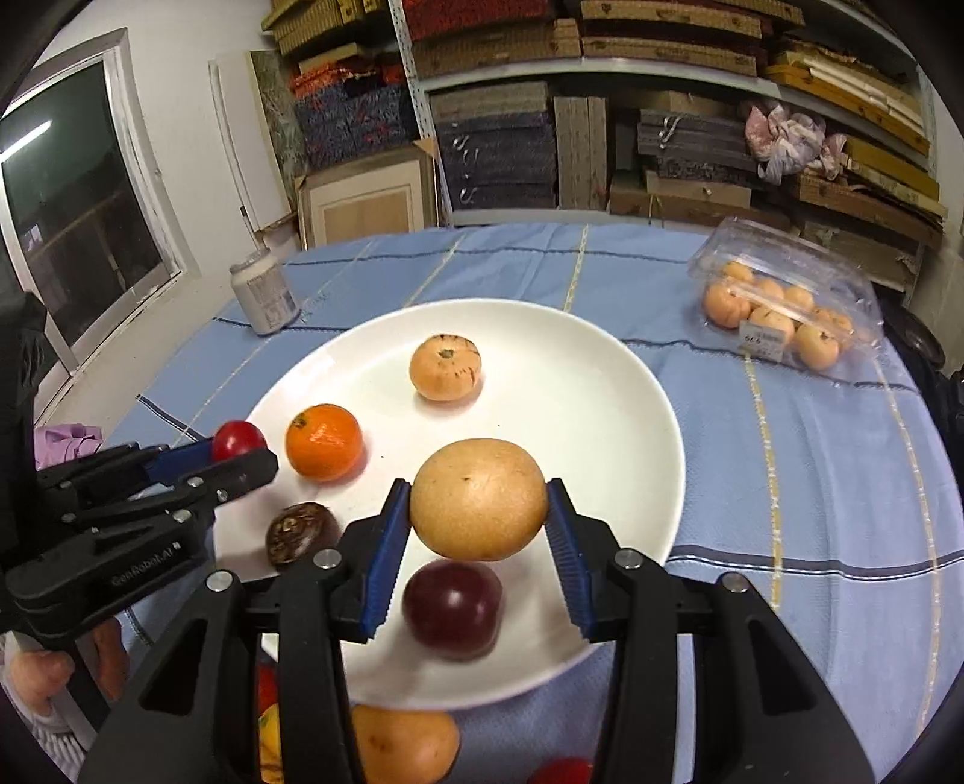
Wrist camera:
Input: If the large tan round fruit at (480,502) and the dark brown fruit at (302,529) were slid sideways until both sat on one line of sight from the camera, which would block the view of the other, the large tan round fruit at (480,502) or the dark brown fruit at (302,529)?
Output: the large tan round fruit
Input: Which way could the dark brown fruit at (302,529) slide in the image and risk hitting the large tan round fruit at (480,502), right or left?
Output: right
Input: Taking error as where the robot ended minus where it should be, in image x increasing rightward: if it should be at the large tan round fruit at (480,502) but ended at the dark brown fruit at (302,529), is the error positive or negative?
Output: negative
